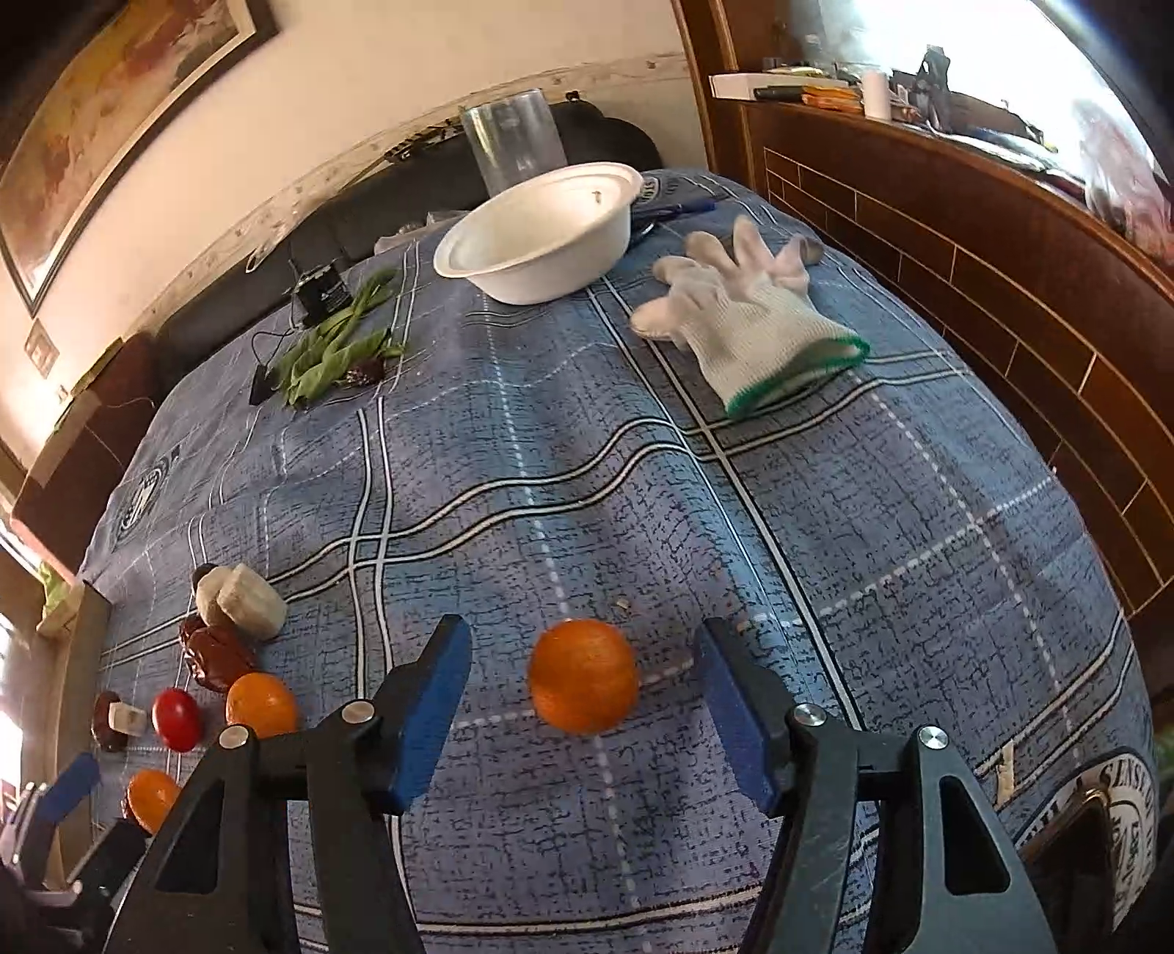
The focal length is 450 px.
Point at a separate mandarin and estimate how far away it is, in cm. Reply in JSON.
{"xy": [584, 677], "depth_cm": 10.7}
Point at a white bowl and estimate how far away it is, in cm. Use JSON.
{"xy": [544, 228], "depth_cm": 30.2}
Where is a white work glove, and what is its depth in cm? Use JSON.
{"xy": [749, 309], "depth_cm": 17.9}
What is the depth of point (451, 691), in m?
0.099
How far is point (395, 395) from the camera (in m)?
0.236
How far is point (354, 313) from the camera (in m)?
0.362
